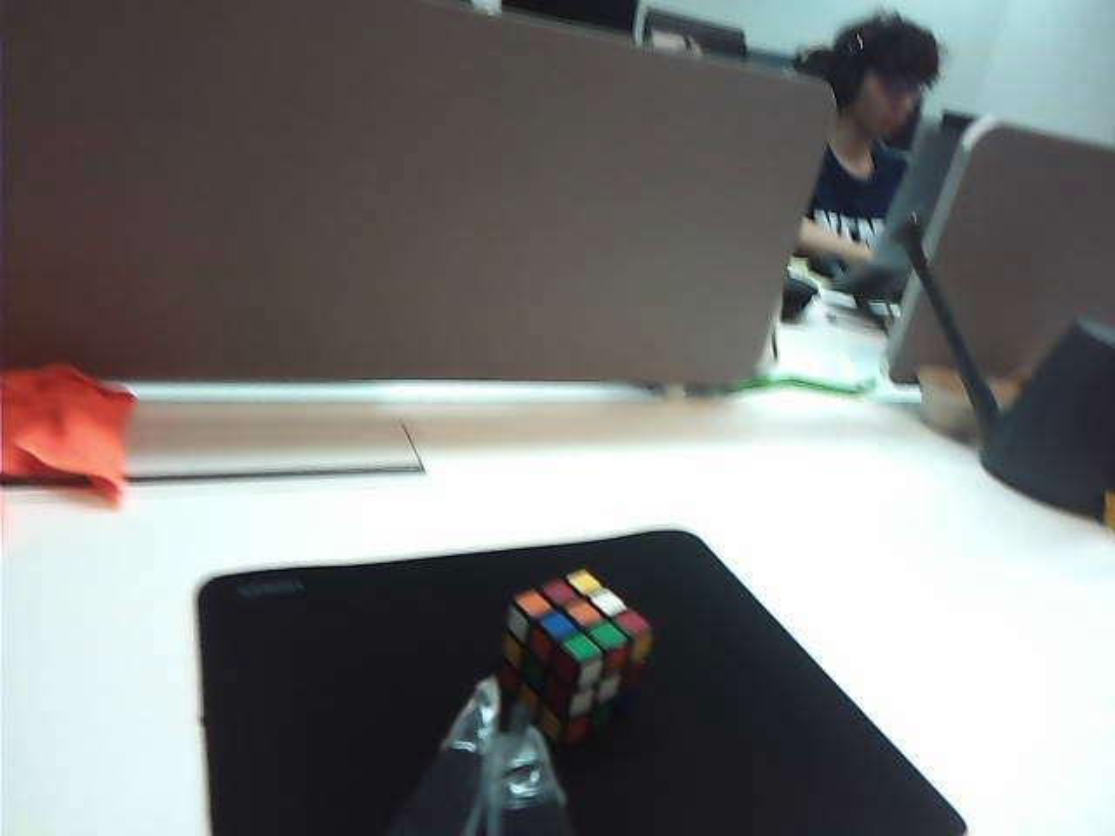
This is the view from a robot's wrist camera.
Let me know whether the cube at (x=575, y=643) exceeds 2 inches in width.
Yes

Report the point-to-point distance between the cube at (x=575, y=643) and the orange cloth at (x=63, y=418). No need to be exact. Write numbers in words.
Seventeen inches

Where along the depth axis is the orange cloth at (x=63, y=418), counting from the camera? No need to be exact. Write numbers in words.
Twenty-three inches

